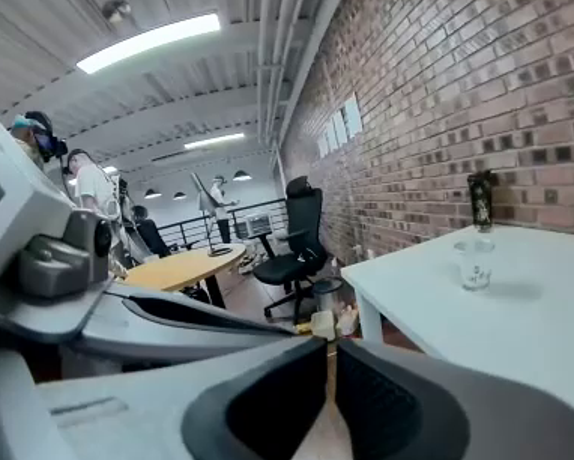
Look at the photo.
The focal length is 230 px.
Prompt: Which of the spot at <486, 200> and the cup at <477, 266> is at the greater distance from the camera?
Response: spot at <486, 200>

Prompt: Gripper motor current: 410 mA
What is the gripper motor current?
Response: 410 mA

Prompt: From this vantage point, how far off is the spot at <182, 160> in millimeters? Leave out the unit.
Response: 5105

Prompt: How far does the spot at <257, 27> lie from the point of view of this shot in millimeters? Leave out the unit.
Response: 2020

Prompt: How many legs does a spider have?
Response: Eight

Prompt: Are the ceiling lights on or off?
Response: On

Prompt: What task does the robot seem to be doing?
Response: Possibly reaching toward a table

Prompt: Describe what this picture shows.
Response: A gripper's view of a workspace with a brick wall, a white table holding a clear cup and a dark patterned object, a black office chair, a round-edged wooden table and people in the background.

